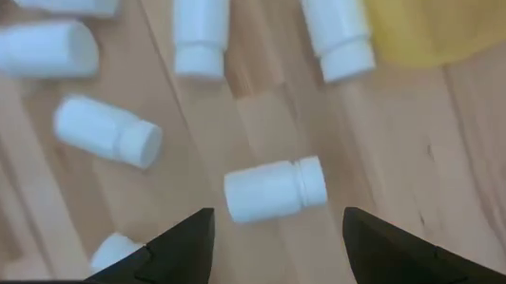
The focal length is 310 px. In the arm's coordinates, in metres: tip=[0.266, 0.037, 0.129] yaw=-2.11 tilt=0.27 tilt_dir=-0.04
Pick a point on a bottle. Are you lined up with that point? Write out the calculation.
Bottle: at (271, 189)
Where the gripper would land: (286, 174)
Offset right in the picture ≈ -0.010 m
Offset up in the picture ≈ -0.011 m
Picture right, in the arm's axes = (cos(yaw), sin(yaw)) = (cos(-2.11), sin(-2.11)) = (-0.513, -0.858)
Picture up, in the arm's axes = (-sin(yaw), cos(yaw)) = (0.858, -0.513)
Move = offset right × picture right + offset up × picture up = -0.010 × (-0.513, -0.858) + (-0.011) × (0.858, -0.513) = (-0.004, 0.014) m
Target = tip + move = (0.266, 0.037) + (-0.004, 0.014) = (0.262, 0.051) m
Distance to move = √((-0.004)² + 0.014²) = 0.015 m
Lined up (within 0.02 m)? 0.015 < 0.02, so yes
